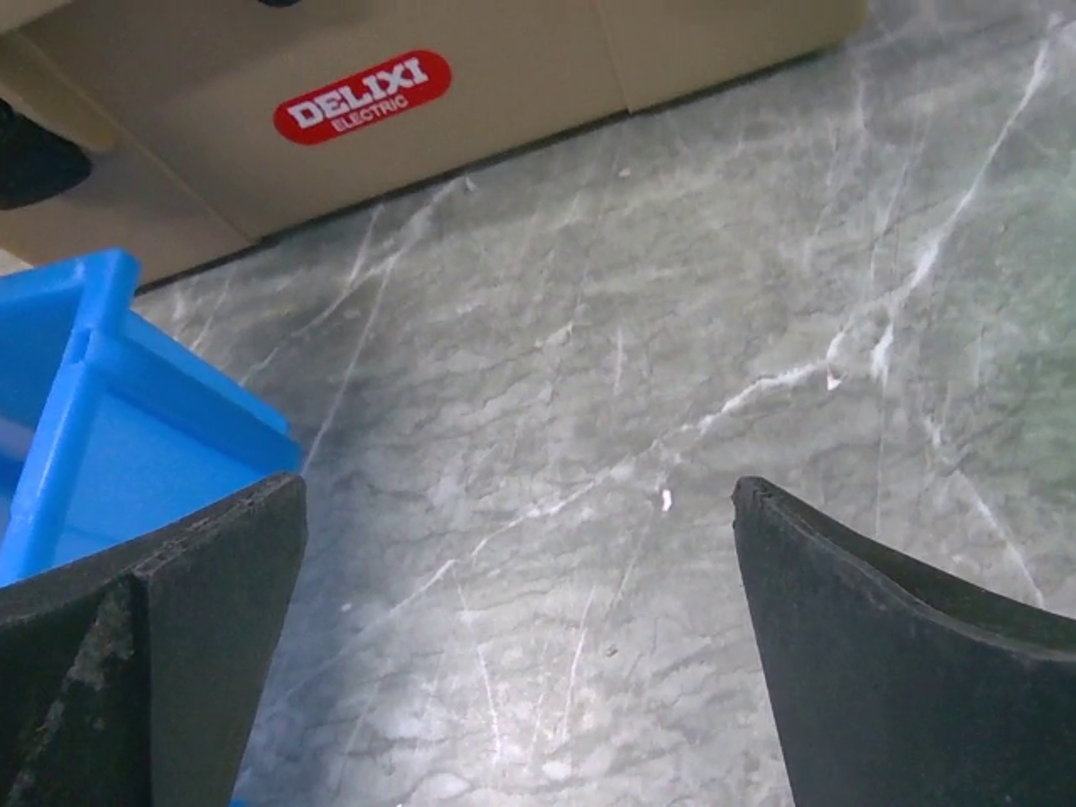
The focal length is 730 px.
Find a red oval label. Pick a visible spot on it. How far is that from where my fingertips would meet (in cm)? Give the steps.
Where the fingertips would meet: at (516, 492), depth ~ 14.9 cm
Red oval label: at (404, 83), depth ~ 29.7 cm
Ahead = object depth - fingertip depth = 29.7 - 14.9 = 14.8 cm
Right of the fingertips ~ -5.1 cm
Down from the fingertips ~ -14.8 cm
Distance = sqrt(ahead**2 + right**2 + down**2) = sqrt(14.8**2 + (-5.1)**2 + (-14.8)**2) = 21.5 cm
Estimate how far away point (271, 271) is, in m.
0.37
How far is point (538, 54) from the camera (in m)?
0.29
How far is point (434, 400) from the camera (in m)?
0.31
